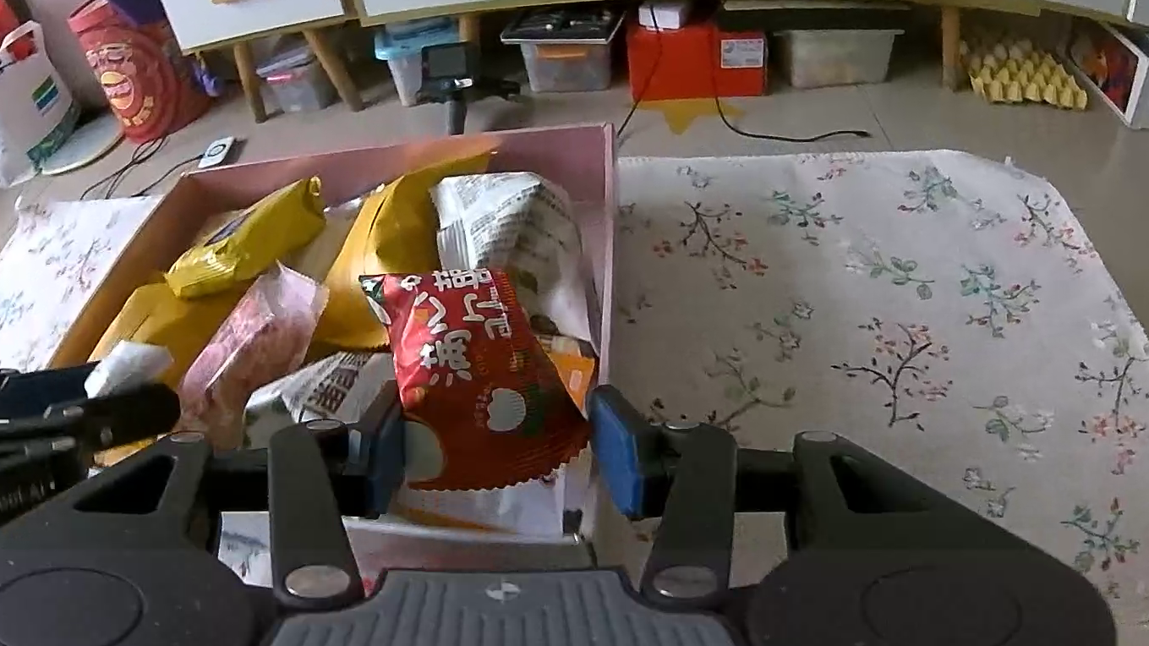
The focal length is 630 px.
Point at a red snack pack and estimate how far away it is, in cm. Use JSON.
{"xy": [491, 418], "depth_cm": 12.4}
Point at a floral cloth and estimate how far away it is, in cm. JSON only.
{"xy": [927, 308], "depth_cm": 22.9}
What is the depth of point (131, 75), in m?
1.15
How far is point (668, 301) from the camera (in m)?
0.26
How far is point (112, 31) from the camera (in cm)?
107.3
